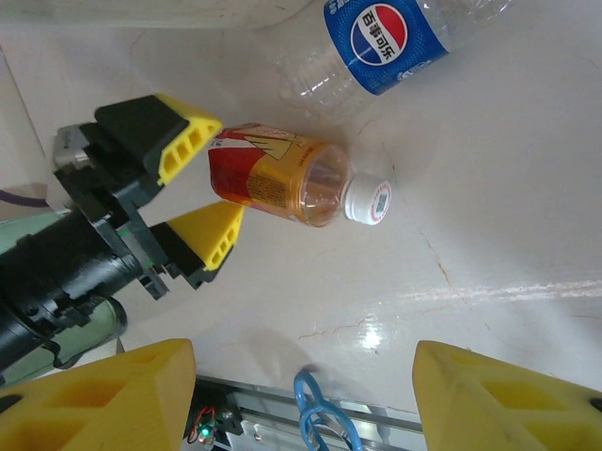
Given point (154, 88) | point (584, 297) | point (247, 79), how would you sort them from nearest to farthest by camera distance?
point (584, 297), point (247, 79), point (154, 88)

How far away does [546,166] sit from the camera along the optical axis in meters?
0.191

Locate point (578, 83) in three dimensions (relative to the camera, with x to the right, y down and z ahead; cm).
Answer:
(13.2, -6.7, 17.3)

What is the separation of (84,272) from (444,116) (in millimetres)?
226

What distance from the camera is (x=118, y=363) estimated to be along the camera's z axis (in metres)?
0.076

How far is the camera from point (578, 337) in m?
0.204

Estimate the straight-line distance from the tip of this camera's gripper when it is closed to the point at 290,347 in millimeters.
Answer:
296

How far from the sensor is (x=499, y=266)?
0.220m

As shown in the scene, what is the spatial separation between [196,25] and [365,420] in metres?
0.344

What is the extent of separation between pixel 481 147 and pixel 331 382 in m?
0.252

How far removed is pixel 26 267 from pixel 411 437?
30.4 centimetres

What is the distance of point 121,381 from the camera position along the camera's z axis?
0.231 ft

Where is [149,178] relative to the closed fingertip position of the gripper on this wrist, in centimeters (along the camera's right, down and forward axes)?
(-8.0, -5.8, 9.8)

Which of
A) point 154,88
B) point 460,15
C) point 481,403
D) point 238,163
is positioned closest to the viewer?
point 481,403

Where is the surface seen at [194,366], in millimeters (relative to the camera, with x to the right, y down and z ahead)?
(-27, 37, 96)

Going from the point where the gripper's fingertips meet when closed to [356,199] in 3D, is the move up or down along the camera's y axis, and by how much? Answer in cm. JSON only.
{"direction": "up", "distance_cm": 4.9}

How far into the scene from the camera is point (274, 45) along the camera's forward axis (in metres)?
0.279

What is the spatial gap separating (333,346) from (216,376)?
23.8 cm

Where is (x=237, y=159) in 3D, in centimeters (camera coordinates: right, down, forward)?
(-4.3, -4.6, 25.8)

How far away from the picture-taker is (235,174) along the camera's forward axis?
260 mm

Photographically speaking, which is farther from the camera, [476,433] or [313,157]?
[313,157]

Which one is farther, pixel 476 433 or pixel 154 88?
pixel 154 88

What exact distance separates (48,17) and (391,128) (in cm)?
18.7

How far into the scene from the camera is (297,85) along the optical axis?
0.682 ft

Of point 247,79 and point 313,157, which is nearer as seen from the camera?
point 313,157

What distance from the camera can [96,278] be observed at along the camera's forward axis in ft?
0.691

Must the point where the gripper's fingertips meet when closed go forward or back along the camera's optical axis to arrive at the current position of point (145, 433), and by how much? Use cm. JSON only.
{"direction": "back", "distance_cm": 2.7}
